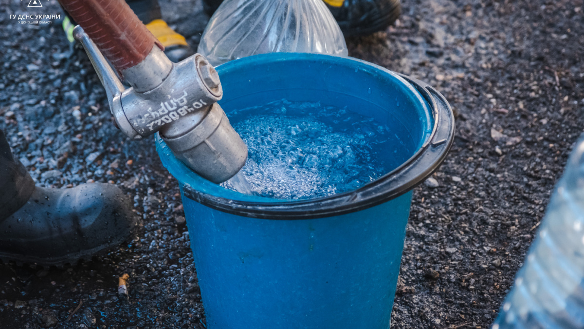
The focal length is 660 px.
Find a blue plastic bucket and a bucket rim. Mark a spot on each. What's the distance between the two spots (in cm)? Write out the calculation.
Blue plastic bucket: pixel (317, 231), depth ~ 64.2 cm
Bucket rim: pixel (347, 198), depth ~ 60.5 cm
Difference across the image ~ 4.2 cm
Depth difference = 64.2 - 60.5 = 3.7 cm
Total distance = sqrt(difference across the image**2 + depth difference**2) = sqrt(4.2**2 + 3.7**2) = 5.6 cm
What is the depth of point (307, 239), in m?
0.647
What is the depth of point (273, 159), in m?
0.818
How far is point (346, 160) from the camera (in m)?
0.820
